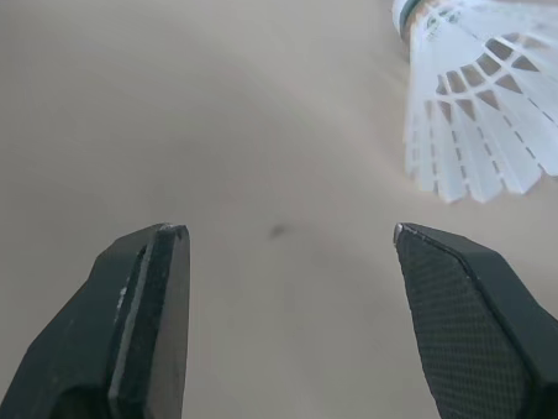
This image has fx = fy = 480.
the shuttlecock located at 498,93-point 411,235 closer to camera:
Point 411,235
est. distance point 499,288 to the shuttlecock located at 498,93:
11.8cm
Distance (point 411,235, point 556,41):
11.9cm
